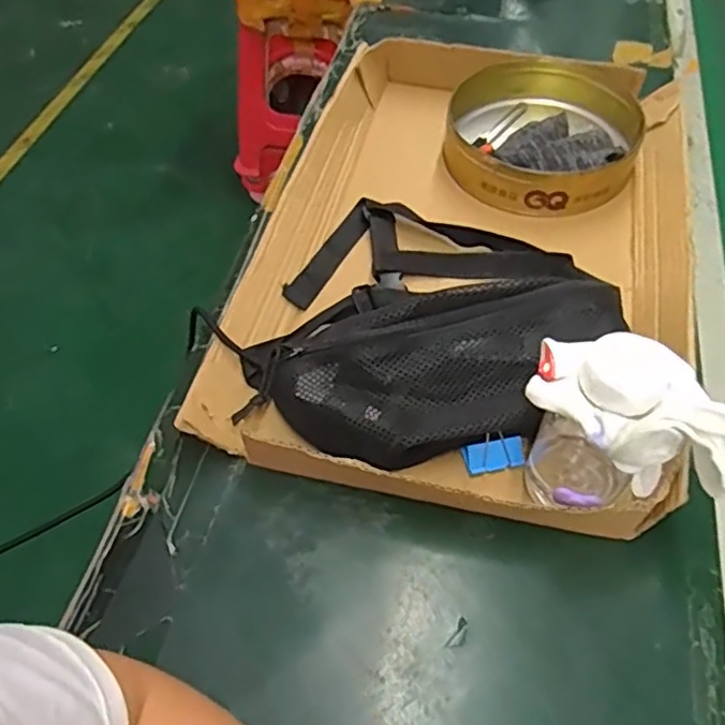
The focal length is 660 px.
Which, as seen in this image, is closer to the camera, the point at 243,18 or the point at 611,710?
the point at 611,710

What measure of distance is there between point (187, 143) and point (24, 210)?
459 mm

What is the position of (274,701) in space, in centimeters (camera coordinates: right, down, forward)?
(-5.2, 20.1, 39.3)

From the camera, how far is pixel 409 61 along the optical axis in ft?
2.44

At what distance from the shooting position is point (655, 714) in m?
0.38

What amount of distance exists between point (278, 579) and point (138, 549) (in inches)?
3.89

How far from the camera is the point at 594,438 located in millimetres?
353

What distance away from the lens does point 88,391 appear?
1391 millimetres

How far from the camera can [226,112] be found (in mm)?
1826

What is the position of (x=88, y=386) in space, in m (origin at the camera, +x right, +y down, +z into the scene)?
(-0.576, 0.051, 1.393)

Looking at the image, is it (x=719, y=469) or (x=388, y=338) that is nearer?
(x=719, y=469)

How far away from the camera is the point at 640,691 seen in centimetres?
38.6

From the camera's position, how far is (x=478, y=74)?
28.18 inches

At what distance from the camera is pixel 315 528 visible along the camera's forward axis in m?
0.46

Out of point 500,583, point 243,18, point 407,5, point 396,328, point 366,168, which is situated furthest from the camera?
point 243,18

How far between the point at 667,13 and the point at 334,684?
87.9 cm

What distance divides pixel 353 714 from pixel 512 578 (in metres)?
0.13

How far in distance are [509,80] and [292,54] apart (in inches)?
32.26

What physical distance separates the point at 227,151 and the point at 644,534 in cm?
154.3

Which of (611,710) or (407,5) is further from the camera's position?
(407,5)

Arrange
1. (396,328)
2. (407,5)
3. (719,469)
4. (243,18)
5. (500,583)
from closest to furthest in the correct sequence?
(719,469)
(500,583)
(396,328)
(407,5)
(243,18)

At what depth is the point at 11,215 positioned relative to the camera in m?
1.59

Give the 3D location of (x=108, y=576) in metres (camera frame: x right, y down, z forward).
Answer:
(-0.168, 0.142, 0.440)
